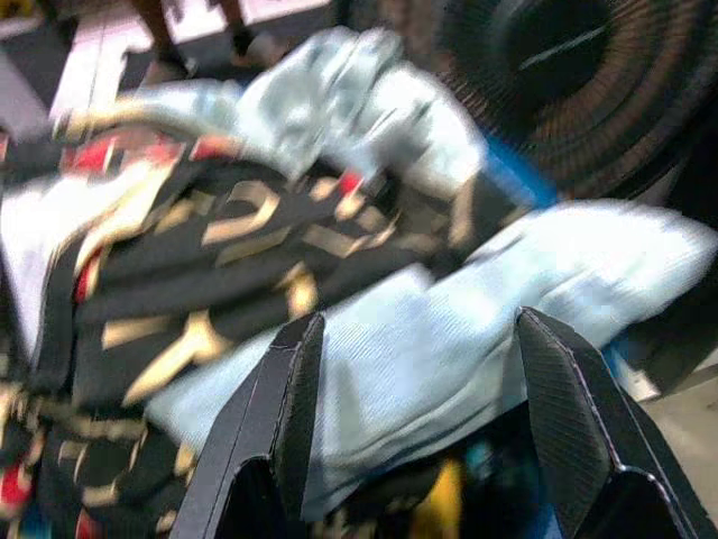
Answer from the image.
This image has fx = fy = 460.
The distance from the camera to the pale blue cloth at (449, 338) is 12 cm.
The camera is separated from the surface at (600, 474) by 7 cm.
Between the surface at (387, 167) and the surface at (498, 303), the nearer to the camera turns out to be the surface at (498, 303).
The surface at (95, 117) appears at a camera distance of 19 cm.
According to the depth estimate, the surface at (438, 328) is 12 cm from the camera.
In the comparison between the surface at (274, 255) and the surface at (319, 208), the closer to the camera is the surface at (274, 255).
